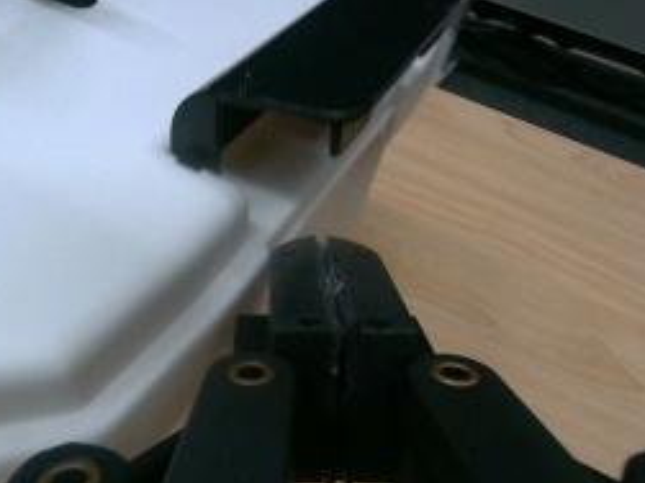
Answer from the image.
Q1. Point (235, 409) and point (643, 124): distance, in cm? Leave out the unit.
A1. 190.5

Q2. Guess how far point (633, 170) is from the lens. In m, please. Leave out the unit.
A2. 0.394

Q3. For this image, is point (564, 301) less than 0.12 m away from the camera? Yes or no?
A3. no

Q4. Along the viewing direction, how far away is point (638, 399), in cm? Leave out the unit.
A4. 26.0

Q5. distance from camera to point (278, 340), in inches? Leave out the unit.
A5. 3.1

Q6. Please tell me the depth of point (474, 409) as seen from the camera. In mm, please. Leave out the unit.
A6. 67

